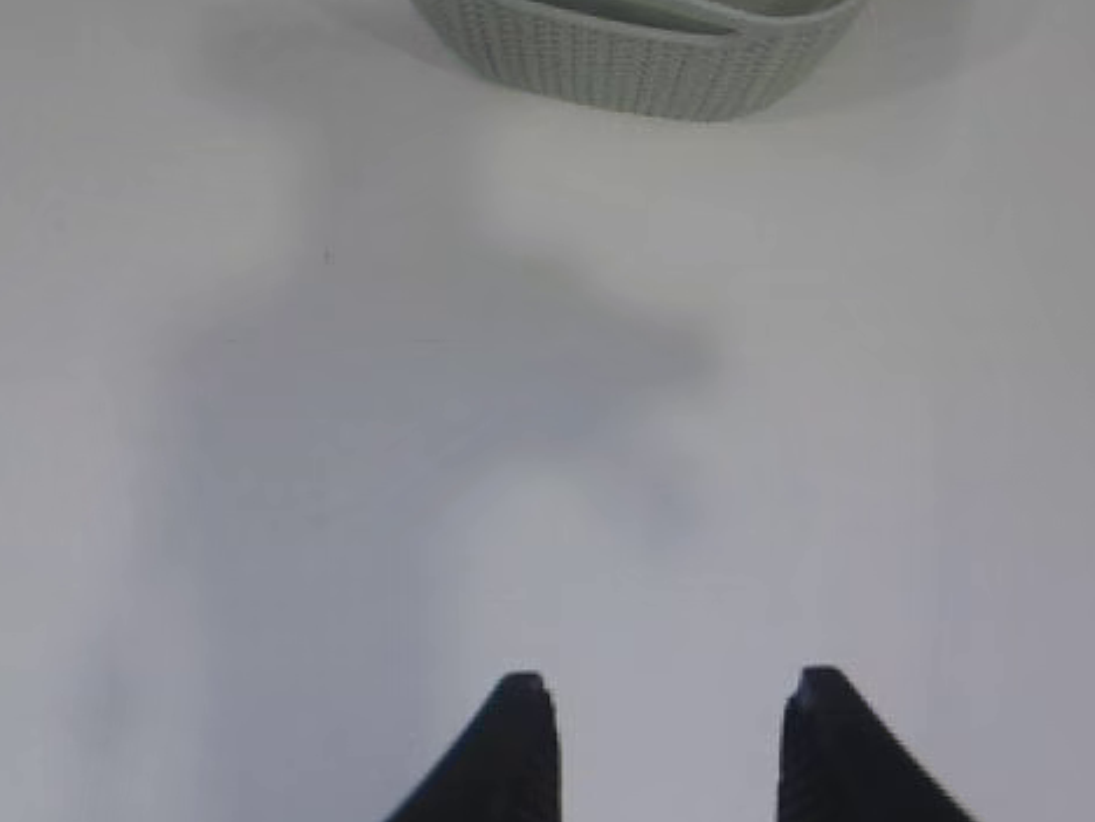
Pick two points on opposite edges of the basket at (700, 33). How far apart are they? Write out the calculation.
Actual span ≈ 12.3 cm
Edges: (441, 33), (841, 33)
Span in the image = 841 - 441 = 400 px
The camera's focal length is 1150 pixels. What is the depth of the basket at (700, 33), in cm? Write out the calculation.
Depth = focal length * actual span / span in the image = 1150 * 12.3 / 400 = 35.4 cm
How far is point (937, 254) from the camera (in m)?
0.401
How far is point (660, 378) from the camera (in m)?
0.385
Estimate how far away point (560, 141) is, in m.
0.395
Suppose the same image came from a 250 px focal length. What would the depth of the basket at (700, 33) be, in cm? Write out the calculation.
Depth = focal length * actual span / span in the image = 250 * 12.3 / 400 = 7.7 cm
